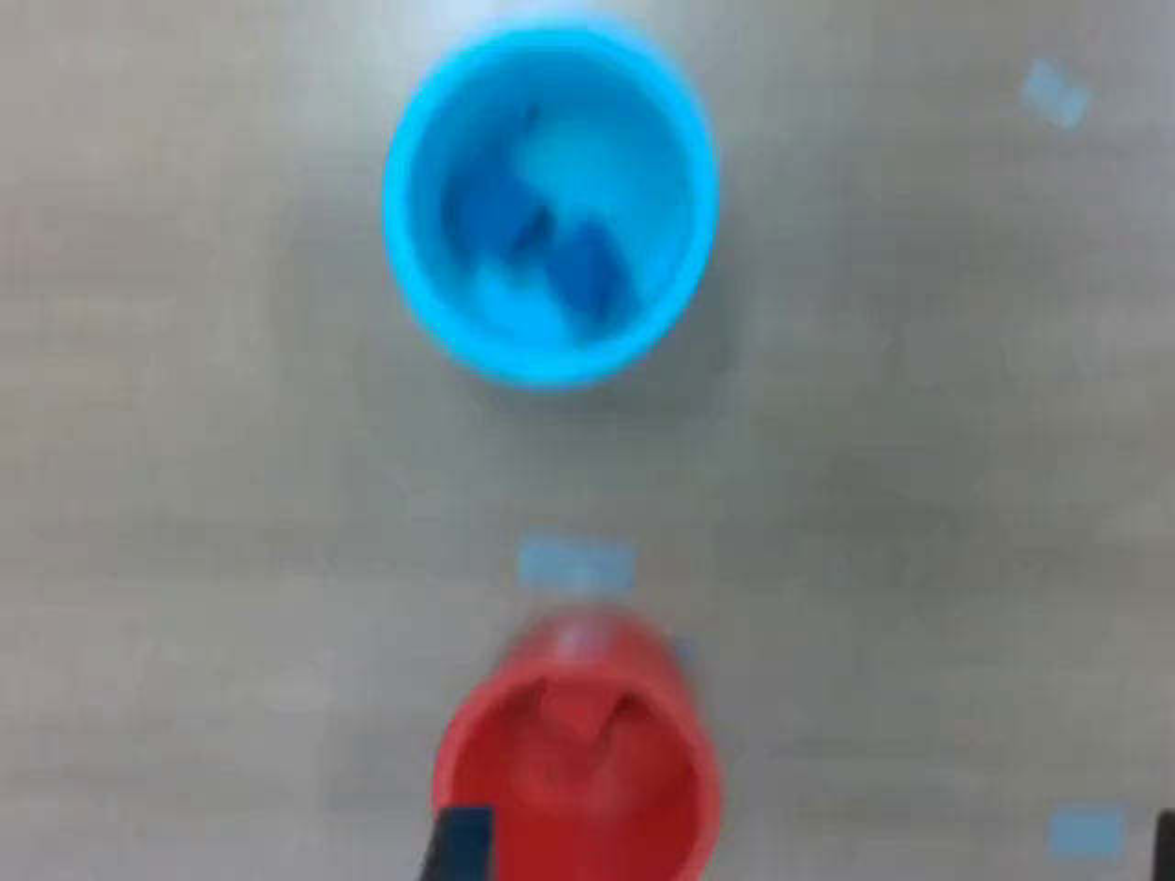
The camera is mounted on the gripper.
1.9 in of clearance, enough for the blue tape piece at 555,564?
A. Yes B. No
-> A. Yes
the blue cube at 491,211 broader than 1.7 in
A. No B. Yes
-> A. No
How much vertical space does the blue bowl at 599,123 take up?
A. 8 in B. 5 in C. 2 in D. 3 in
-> D. 3 in
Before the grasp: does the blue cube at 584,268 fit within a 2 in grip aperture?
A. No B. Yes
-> B. Yes
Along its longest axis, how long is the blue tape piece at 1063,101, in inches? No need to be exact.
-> 1 in.
